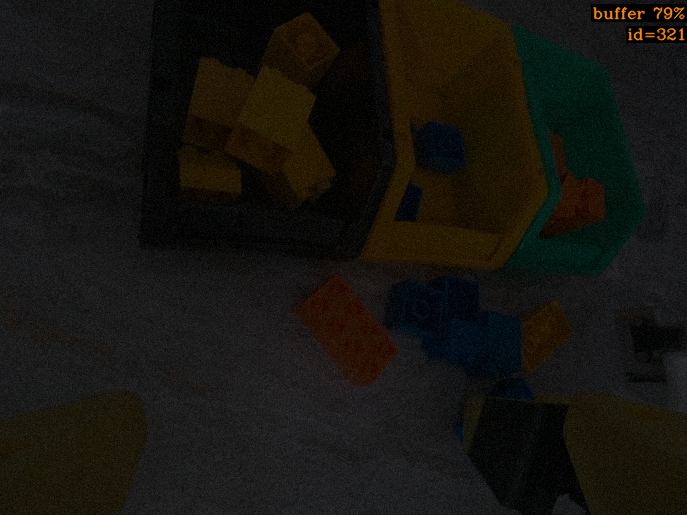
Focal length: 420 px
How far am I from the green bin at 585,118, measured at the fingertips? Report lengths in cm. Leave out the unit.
38.9
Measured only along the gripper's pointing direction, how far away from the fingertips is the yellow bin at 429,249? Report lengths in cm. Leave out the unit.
18.1
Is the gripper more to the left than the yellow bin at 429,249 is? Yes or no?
yes
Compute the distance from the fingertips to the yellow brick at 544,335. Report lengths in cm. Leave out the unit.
28.3
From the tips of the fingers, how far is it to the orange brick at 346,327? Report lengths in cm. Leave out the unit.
15.4
